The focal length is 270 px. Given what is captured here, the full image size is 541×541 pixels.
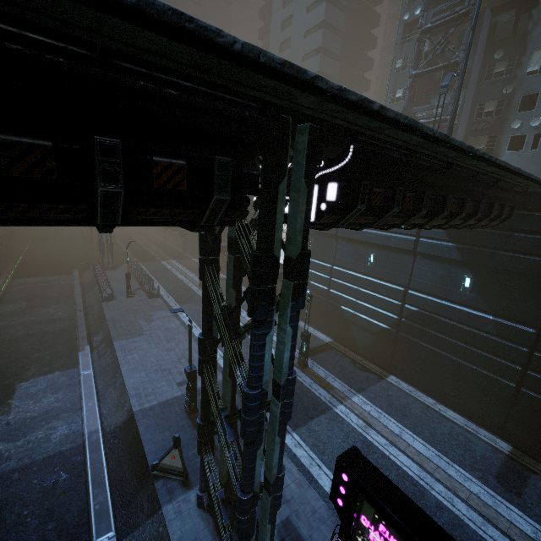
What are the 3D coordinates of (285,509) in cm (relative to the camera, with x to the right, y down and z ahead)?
(53, 857, 970)

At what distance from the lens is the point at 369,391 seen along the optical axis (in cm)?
1617

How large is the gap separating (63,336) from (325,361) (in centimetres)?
2041

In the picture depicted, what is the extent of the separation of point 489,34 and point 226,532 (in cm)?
3770

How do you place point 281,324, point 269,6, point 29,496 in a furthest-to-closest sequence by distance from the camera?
point 269,6 → point 29,496 → point 281,324

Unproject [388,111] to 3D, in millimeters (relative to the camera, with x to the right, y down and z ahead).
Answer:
(1735, -2345, 3980)

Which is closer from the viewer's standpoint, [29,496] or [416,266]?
[29,496]

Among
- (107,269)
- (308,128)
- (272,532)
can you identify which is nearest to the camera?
(308,128)

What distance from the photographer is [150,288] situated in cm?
2683

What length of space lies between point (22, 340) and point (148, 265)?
64.2 ft

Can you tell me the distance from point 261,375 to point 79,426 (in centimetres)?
1342

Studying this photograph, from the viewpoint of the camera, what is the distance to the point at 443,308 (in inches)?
589

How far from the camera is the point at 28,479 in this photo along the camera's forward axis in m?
11.0

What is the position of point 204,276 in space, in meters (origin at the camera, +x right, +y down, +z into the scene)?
(-1.76, 0.17, 7.25)

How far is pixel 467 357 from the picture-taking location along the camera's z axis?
1426cm

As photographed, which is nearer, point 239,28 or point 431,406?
point 431,406

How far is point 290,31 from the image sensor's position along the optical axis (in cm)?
4219

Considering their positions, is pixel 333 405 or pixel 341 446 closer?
pixel 341 446

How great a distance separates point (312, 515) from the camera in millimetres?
9586

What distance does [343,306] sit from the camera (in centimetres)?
2075

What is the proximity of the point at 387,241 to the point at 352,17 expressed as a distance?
43875mm

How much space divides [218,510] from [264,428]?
13.7ft

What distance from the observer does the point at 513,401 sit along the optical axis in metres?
13.2
